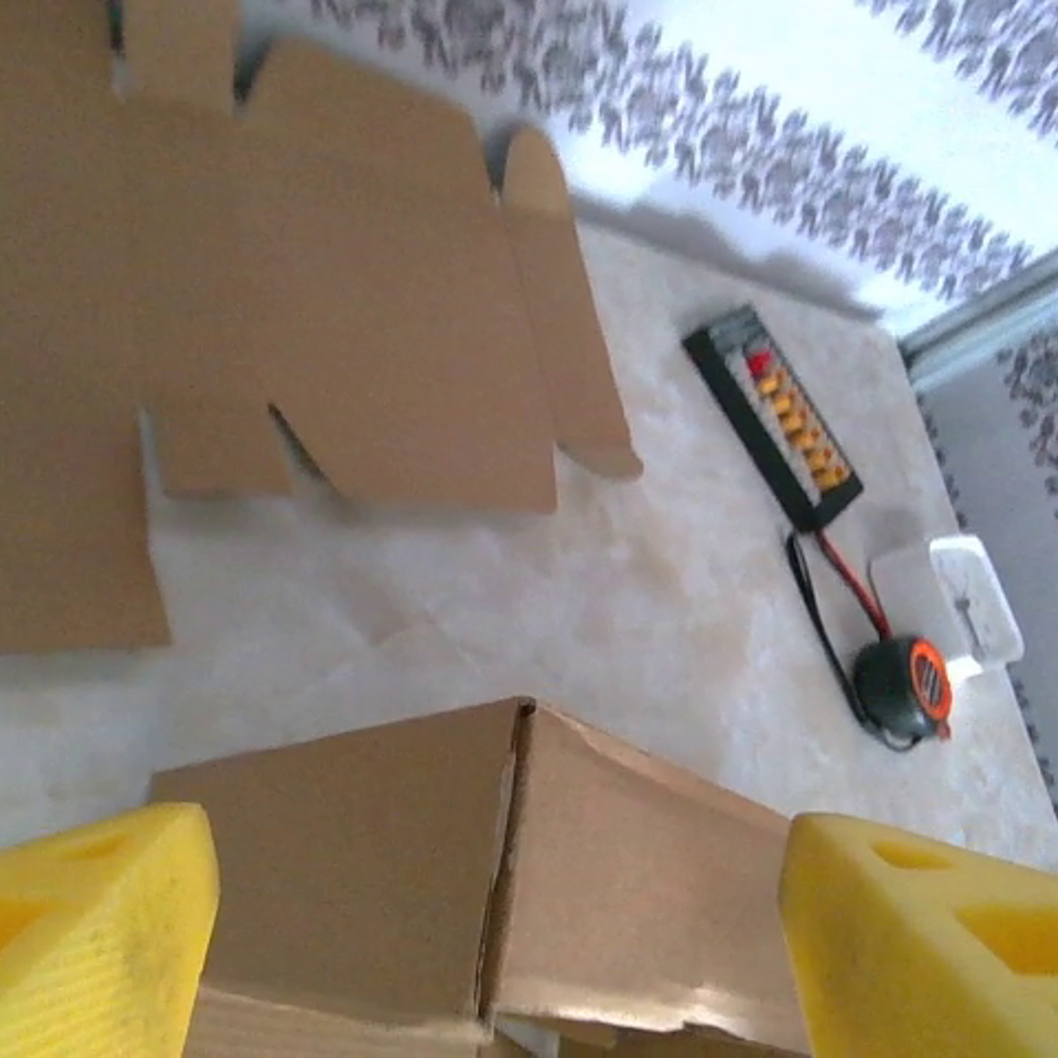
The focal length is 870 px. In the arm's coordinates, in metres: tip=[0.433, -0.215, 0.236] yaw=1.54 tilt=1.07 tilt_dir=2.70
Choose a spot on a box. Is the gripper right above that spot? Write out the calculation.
Box: pixel (446, 871)
Where the gripper would land: (66, 931)
Offset right in the picture ≈ 0.026 m
Offset up in the picture ≈ 0.004 m
Picture right, in the arm's axes = (cos(yaw), sin(yaw)) = (cos(1.54), sin(1.54)) = (0.031, 1.000)
Picture up, in the arm's axes = (-sin(yaw), cos(yaw)) = (-1.000, 0.031)
Move = offset right × picture right + offset up × picture up = 0.026 × (0.031, 1.000) + 0.004 × (-1.000, 0.031) = (-0.003, 0.026) m
Target = tip + move = (0.433, -0.215) + (-0.003, 0.026) = (0.430, -0.189) m
Distance to move = √((-0.003)² + 0.026²) = 0.026 m
Lined up (within 0.02 m)? 0.026 ≥ 0.02, so no
